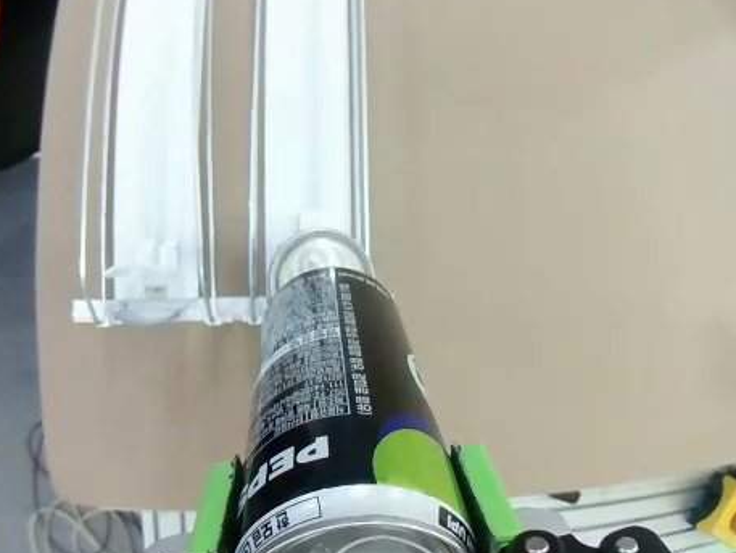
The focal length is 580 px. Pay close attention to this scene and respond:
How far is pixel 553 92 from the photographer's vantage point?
0.48m

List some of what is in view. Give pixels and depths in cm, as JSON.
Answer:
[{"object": "dispenser", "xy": [310, 99], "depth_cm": 43.9}]

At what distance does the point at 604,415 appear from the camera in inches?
19.17

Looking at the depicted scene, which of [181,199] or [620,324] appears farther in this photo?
[620,324]

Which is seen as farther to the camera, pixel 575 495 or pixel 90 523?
pixel 90 523

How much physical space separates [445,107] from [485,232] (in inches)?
4.22

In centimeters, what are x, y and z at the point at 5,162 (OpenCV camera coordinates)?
(-61.8, -20.4, 86.1)

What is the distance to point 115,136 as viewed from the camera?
419 mm

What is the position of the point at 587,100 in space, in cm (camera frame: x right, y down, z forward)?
(19.5, -15.6, 48.1)

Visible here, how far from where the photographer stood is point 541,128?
0.47 m

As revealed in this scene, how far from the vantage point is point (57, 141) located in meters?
0.41

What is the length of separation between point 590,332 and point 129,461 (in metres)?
0.40

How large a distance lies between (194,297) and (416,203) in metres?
0.19

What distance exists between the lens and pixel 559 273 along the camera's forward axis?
18.83 inches

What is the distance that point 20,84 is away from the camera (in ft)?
2.82

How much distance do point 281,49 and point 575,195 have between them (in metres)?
0.27

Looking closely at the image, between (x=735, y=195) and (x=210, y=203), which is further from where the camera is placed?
(x=735, y=195)

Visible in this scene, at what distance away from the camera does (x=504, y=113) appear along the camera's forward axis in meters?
0.47
